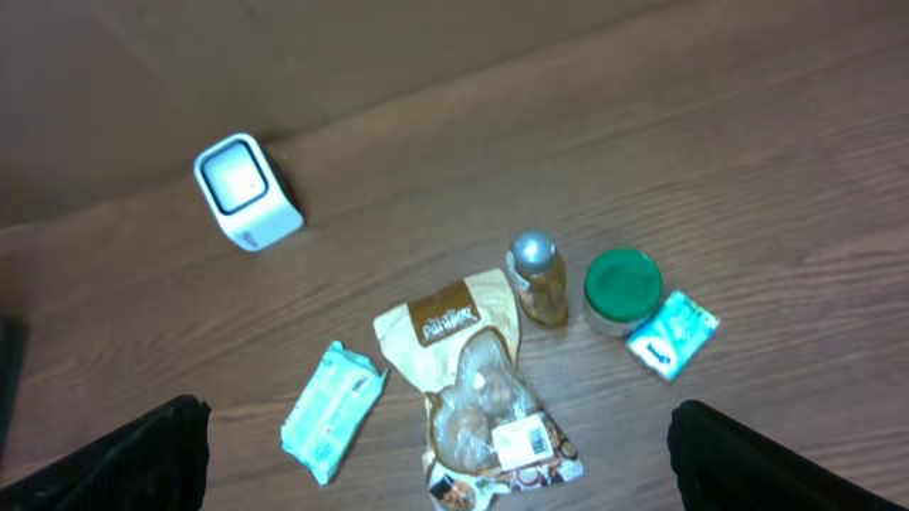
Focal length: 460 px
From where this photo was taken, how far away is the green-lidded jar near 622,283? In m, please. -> ~0.405 m.
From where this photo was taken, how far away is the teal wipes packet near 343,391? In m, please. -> ~0.493 m.
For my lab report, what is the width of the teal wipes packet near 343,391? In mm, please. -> ~72 mm.
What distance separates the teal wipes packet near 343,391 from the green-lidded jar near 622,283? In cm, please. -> ~30.6 cm.
